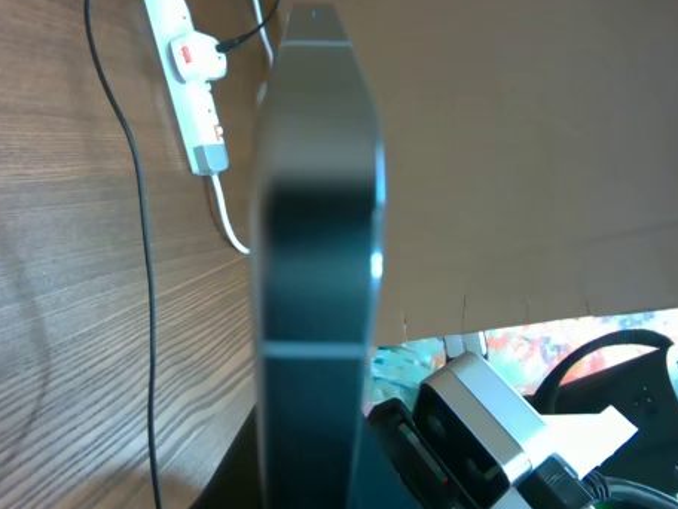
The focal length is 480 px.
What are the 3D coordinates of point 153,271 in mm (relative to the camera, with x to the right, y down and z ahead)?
(-179, 17, 452)

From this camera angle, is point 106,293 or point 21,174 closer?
point 21,174

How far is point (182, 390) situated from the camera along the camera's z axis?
46.3cm

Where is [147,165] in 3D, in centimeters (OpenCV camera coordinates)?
(-19.3, -8.9, 47.2)

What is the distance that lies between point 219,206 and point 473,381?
467 mm

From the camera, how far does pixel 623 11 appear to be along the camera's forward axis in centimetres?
77.7

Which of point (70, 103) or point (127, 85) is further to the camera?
point (127, 85)

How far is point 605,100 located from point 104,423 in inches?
33.39

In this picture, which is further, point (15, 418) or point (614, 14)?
point (614, 14)

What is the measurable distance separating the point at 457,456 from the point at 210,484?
140mm

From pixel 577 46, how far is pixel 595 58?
34 millimetres

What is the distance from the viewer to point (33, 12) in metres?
0.36

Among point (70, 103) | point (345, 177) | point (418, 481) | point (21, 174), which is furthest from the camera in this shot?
point (70, 103)

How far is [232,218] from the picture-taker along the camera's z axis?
613 millimetres

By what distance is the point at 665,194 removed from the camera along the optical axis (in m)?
0.81

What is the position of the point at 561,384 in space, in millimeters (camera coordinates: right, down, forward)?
(113, 67, 254)

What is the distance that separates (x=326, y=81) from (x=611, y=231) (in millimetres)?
914

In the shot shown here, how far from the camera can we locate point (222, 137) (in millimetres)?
623

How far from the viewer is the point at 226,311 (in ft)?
1.86

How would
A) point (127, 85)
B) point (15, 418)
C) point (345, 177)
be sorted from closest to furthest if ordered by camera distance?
point (345, 177)
point (15, 418)
point (127, 85)

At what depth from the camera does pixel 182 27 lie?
522 millimetres

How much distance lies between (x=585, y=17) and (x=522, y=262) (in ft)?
1.35

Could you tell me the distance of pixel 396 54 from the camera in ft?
2.86
